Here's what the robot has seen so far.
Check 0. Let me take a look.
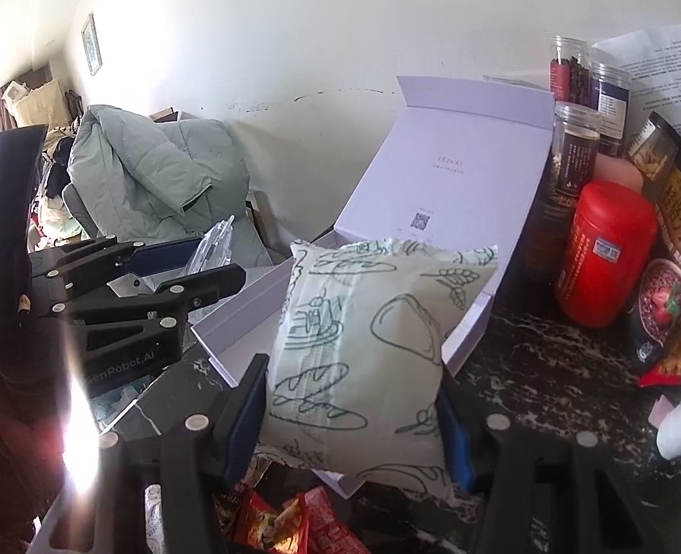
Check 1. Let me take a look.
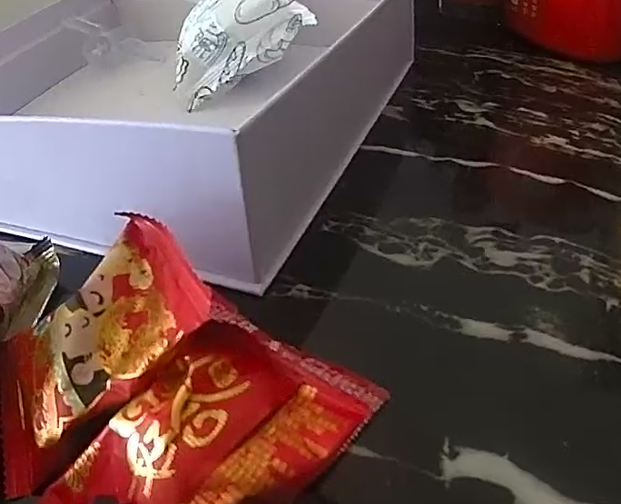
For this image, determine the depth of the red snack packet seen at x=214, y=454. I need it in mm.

The camera is 105 mm from the red snack packet seen at x=214, y=454.

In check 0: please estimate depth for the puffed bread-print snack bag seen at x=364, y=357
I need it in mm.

Roughly 88 mm from the viewpoint.

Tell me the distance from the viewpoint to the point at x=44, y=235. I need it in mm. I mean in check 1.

211 mm or so.

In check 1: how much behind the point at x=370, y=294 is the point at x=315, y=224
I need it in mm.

Just about 29 mm.

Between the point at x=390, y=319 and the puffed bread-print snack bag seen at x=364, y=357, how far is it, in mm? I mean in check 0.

approx 13 mm

